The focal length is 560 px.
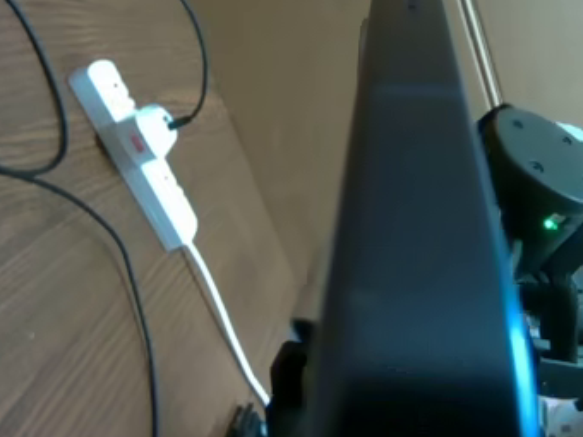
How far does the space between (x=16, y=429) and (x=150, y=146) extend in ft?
0.897

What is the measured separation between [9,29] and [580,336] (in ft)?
1.643

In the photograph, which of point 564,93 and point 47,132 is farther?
point 564,93

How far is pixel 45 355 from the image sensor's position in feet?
1.390

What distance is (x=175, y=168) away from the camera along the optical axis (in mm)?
711

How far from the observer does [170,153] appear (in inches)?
27.91

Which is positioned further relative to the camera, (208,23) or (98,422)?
(208,23)

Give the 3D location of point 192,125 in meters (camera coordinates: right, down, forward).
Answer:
(-0.135, -0.130, 0.802)

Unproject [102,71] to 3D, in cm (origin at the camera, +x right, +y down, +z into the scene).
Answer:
(-18.3, -14.5, 57.0)

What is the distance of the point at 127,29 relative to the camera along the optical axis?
70.8 cm

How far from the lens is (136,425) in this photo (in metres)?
0.488

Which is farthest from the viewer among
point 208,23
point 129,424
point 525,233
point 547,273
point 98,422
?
point 208,23

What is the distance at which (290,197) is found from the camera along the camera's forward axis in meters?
1.000

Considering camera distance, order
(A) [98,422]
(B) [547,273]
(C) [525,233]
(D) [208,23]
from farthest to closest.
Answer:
(D) [208,23], (A) [98,422], (B) [547,273], (C) [525,233]

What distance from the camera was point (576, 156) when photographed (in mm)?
226

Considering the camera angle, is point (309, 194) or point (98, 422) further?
point (309, 194)

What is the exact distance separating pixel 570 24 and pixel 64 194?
0.760 meters

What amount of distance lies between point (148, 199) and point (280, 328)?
36.1 cm

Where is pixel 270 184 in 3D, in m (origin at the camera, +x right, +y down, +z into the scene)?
(-0.034, -0.061, 0.999)

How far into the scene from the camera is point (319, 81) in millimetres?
927

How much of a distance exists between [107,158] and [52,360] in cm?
22.2

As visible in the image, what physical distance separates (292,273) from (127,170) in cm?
49.4

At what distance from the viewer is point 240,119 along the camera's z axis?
0.973 metres
